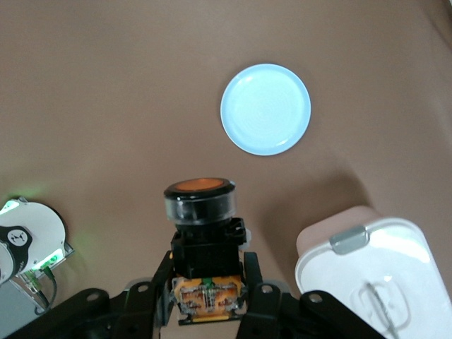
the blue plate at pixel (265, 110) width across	18.8cm.
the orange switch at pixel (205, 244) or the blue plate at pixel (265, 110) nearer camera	The orange switch.
